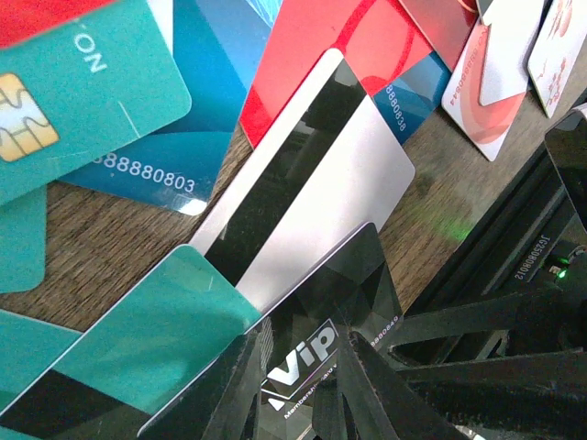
Range to the teal card near (156,339)?
A) 0.044 metres
B) 0.081 metres
Answer:
B) 0.081 metres
What's the depth to the point at (165,249)?
A) 0.077 metres
B) 0.033 metres
C) 0.050 metres
Answer:
A) 0.077 metres
Depth of the point at (248,259) from the viewer?
A) 0.014 metres
B) 0.090 metres
C) 0.048 metres
D) 0.026 metres
Answer:
B) 0.090 metres
How far is it from the point at (476,312) over to the teal card near (156,339)?
A) 0.071 metres
B) 0.026 metres
C) 0.117 metres
D) 0.043 metres
Answer:
C) 0.117 metres
i need the depth for the point at (60,200)
A) 0.016 metres
B) 0.032 metres
C) 0.063 metres
Answer:
C) 0.063 metres
Of the two, the point at (476,312) and the point at (107,414), which is closest to the camera?
A) the point at (476,312)
B) the point at (107,414)
Answer:
B) the point at (107,414)
